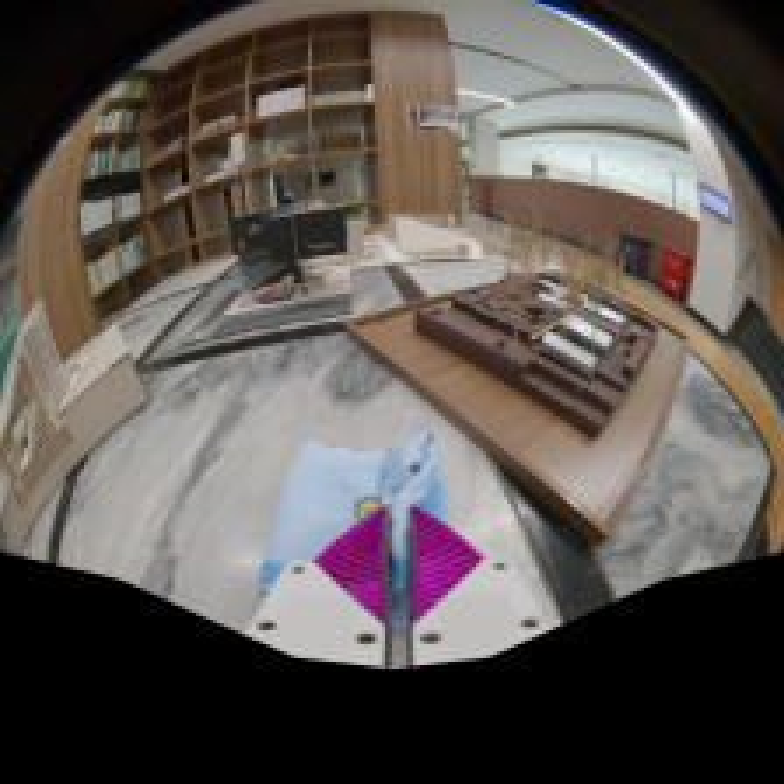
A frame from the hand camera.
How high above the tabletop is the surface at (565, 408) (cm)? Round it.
~2 centimeters
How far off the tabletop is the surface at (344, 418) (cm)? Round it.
~0 centimeters
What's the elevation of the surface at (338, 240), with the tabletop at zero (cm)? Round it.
~12 centimeters
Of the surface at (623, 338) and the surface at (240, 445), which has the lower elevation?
The surface at (240, 445)
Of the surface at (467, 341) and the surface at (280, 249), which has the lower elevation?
The surface at (467, 341)
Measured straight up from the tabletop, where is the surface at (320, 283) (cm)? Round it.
~2 centimeters
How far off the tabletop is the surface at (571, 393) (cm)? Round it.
~2 centimeters
